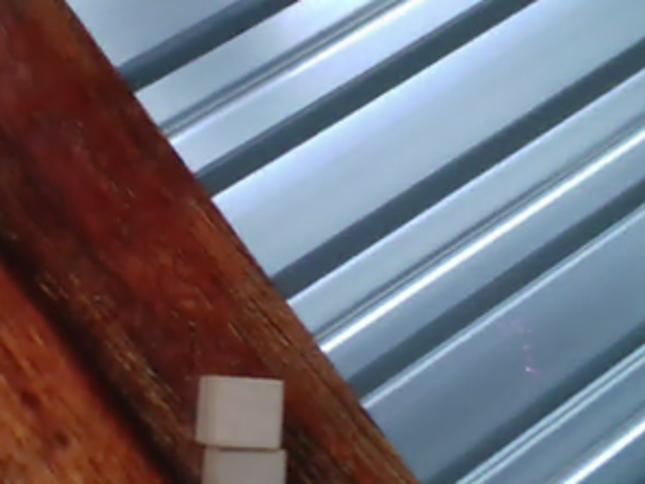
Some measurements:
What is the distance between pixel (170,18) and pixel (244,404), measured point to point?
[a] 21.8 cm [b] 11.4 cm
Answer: b
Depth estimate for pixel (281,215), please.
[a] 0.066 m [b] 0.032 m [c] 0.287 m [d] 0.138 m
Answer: c
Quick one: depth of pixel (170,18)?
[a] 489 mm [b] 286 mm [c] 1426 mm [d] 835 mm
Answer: b
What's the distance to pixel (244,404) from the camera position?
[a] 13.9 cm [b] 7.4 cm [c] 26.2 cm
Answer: c
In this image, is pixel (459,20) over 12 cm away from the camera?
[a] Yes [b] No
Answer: a
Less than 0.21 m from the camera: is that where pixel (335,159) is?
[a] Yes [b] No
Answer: b
